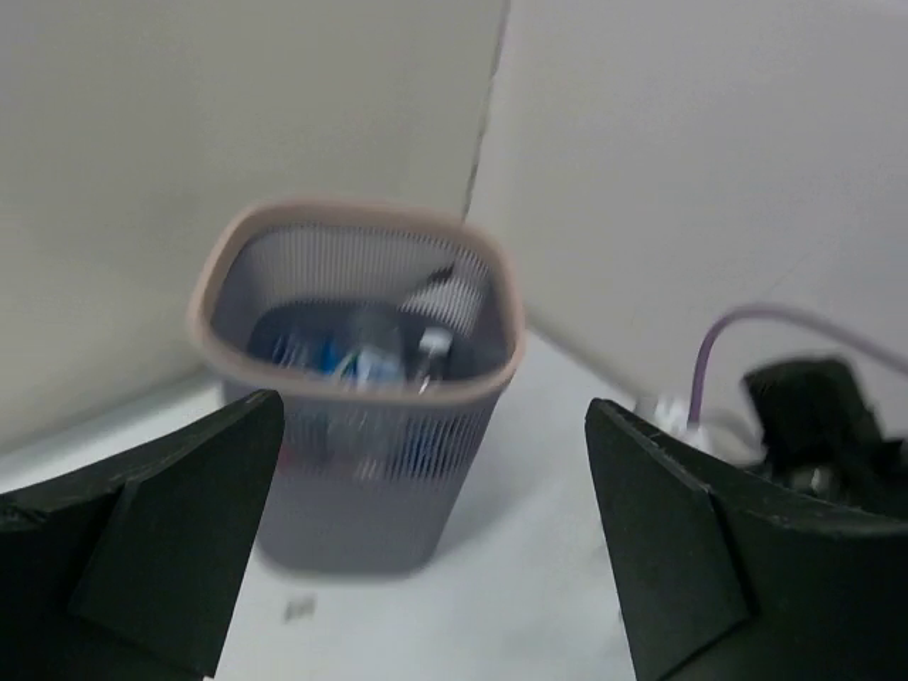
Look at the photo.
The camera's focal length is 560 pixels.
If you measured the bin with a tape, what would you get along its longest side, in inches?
around 13.5 in
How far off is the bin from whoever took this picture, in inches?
Roughly 15.5 in from the viewpoint.
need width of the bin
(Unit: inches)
roughly 7.1 in
